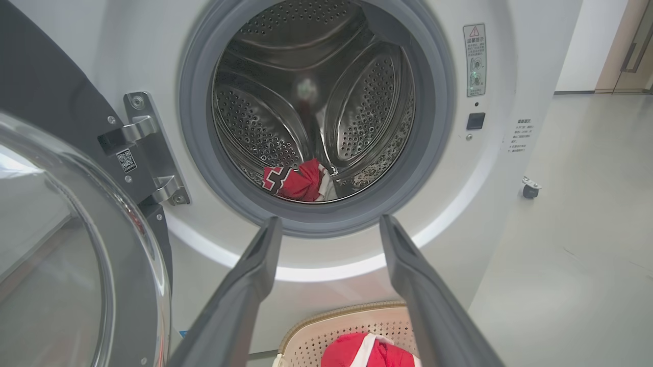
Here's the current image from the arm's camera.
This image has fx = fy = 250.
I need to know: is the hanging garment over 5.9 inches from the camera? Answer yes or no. not visible
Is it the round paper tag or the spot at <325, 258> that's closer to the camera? not in the image
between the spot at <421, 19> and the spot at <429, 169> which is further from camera the spot at <429, 169>
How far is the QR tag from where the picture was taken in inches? about 8.9 inches
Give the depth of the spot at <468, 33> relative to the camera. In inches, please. about 10.3 inches
